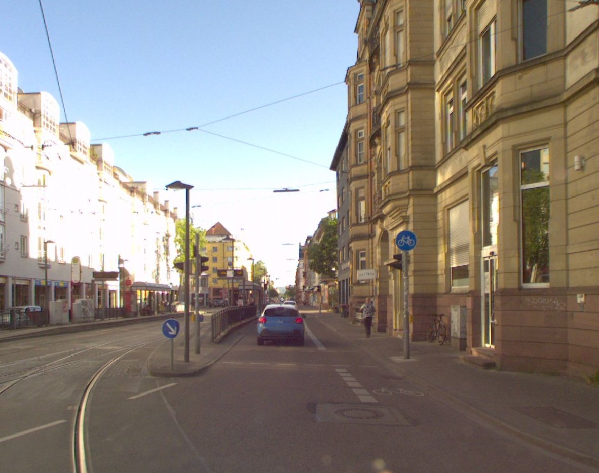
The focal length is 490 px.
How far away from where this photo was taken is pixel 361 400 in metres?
6.90

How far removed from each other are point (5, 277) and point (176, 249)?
4070cm

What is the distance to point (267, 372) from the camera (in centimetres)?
935

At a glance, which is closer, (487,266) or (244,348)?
(487,266)

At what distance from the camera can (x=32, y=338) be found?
1978cm

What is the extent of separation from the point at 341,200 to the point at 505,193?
37.7 meters

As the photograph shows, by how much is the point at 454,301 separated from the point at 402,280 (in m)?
5.45

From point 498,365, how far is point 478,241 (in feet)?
11.5

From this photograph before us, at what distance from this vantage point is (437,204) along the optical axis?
742 inches

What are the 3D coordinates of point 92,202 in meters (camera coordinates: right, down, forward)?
(-21.69, -3.38, 50.41)

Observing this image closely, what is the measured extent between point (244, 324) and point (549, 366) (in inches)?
758

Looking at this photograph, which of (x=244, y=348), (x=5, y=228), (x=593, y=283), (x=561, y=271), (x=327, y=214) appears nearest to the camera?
(x=593, y=283)

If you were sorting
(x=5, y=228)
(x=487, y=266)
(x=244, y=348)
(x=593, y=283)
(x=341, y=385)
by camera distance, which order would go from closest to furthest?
(x=341, y=385)
(x=593, y=283)
(x=487, y=266)
(x=244, y=348)
(x=5, y=228)

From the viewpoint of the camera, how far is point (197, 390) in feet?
23.4

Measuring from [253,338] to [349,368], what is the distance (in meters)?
9.65

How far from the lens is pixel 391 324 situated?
21.8 metres

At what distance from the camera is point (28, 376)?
28.1 ft

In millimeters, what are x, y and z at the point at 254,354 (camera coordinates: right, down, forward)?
(-1278, 3215, 13168)

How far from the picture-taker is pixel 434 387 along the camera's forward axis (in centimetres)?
825

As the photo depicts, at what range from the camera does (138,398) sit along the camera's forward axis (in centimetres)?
637

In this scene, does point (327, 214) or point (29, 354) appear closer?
point (29, 354)

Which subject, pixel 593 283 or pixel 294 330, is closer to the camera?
pixel 593 283

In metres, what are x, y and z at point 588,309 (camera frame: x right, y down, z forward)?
(5.26, 1.37, 9.30)
